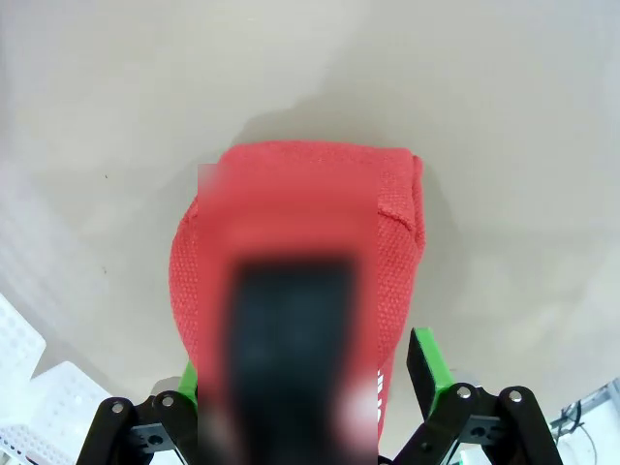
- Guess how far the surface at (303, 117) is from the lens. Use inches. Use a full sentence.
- Relative to the camera, the surface at (303, 117) sits at a depth of 5.0 inches.
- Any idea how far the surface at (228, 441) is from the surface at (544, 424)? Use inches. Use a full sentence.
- The surface at (228, 441) and the surface at (544, 424) sit about 3.2 inches from each other.
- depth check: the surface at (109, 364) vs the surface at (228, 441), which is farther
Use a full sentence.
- Comparing how far the surface at (109, 364) and the surface at (228, 441) are from the camera, the farther is the surface at (109, 364).
